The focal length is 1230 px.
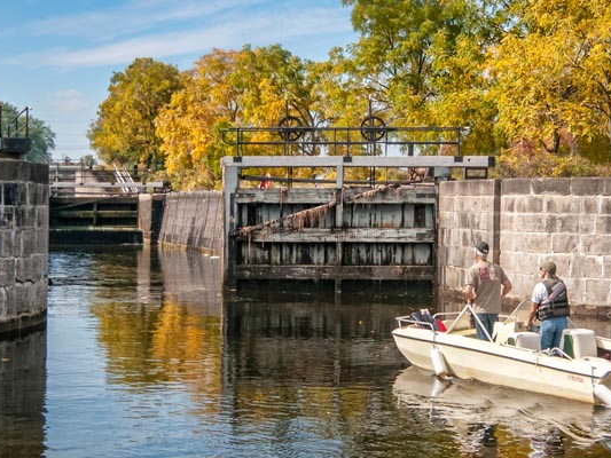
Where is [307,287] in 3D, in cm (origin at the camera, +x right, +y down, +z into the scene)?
(6, 137, 2870)

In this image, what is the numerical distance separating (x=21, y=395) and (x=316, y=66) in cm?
3241

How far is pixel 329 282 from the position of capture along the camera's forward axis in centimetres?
2875

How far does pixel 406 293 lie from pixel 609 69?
9488mm

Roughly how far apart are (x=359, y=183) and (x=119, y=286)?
664 centimetres

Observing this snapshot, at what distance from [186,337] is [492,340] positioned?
6378mm

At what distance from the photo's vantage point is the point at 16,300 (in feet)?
67.1

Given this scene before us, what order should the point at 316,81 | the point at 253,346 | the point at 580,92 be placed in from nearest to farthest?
the point at 253,346 → the point at 580,92 → the point at 316,81

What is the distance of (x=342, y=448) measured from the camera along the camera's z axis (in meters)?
12.0

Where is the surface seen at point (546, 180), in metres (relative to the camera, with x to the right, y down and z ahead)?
(4.62, -0.94, 23.35)

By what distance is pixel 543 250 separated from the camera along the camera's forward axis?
76.9 ft

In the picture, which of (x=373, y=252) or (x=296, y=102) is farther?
(x=296, y=102)

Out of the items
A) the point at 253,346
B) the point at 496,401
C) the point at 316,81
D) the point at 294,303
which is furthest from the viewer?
the point at 316,81

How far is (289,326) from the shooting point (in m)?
22.0

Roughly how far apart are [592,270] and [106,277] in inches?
623

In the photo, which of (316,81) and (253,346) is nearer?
(253,346)

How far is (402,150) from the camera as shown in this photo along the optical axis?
46949mm

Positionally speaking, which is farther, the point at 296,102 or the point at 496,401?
the point at 296,102

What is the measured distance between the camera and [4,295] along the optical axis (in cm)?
2009

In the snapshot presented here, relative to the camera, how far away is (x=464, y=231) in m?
26.3

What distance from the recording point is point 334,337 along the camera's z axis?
2052 centimetres

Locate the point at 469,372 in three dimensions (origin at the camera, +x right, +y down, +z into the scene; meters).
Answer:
(2.11, 1.85, 15.73)

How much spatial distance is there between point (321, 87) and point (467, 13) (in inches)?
314
